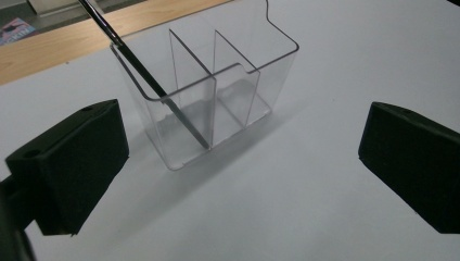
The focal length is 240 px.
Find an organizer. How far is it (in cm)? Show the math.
Pixel: (216, 56)
Opposite edges: (191, 15), (240, 132)
Size in the image = sqrt((240 - 191)^2 + (132 - 15)^2) = 127 px
Real size: about 11.4 cm
Depth = focal length * real size / size in the image = 240 * 11.4 / 127 = 21.5 cm
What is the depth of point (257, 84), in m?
0.185
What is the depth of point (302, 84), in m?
0.288
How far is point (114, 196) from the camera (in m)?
0.198
